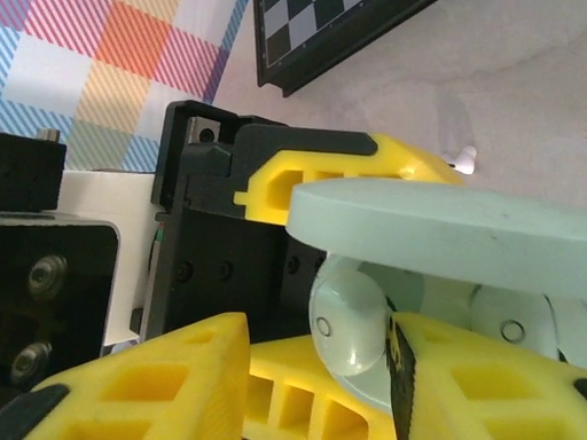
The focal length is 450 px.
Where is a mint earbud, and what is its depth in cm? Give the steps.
Location: (351, 331)
Opposite edges: (350, 269), (350, 375)
Apparent span = 375 − 269 = 106 px
True span ≈ 2.2 cm
Distance = focal length × true span / apparent span = 450 × 2.2 / 106 = 9.3 cm
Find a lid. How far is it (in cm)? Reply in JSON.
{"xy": [466, 240], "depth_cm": 5.8}
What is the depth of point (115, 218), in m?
0.132
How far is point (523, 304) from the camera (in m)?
0.081
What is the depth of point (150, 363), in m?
0.070
